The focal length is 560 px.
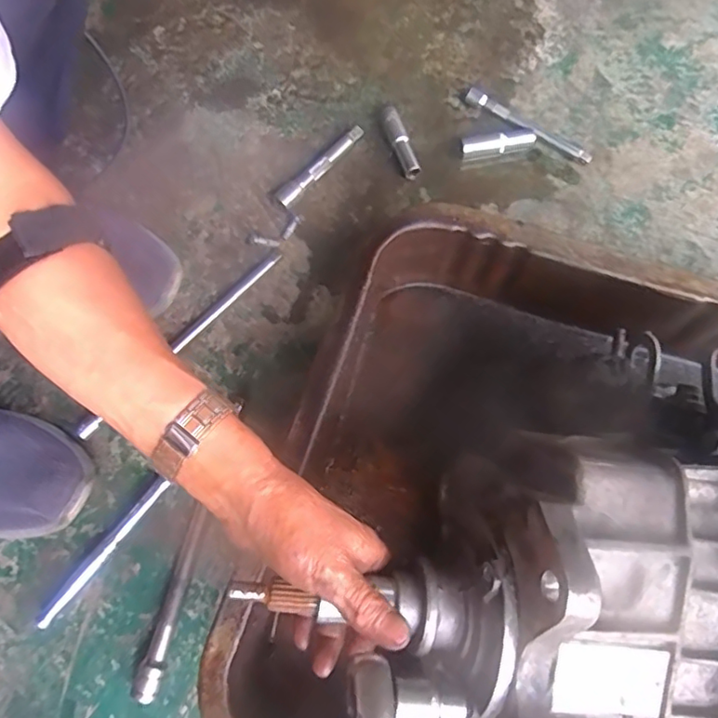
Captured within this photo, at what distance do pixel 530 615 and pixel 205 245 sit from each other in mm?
455

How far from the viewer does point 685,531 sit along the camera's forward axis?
28.9cm

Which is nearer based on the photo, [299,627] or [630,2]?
[299,627]

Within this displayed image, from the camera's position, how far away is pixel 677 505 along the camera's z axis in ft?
0.97

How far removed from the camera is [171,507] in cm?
49.4

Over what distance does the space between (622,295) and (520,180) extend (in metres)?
0.20

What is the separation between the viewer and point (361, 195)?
1.923ft

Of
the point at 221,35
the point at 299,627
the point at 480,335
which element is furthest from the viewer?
the point at 221,35

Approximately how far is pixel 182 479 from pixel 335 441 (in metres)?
0.21

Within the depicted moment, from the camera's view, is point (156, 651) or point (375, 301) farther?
point (375, 301)

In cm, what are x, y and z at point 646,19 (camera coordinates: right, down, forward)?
(34.0, -40.2, 65.6)

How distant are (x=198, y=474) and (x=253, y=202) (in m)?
0.36

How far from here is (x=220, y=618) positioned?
37.2 centimetres

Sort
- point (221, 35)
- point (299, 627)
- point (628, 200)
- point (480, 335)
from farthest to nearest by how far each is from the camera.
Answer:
point (221, 35) → point (628, 200) → point (480, 335) → point (299, 627)

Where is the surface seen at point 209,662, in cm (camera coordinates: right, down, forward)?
(-9.8, 19.9, 36.4)

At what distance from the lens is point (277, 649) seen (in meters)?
0.44

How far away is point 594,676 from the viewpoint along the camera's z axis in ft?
0.92

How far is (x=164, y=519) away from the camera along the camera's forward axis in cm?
49.1

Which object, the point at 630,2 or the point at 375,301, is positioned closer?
the point at 375,301

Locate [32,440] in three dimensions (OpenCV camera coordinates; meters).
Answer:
(-0.277, 0.069, 0.470)

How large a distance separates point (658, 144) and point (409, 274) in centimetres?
32.8

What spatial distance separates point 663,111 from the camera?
2.029 feet

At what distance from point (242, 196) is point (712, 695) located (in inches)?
21.69
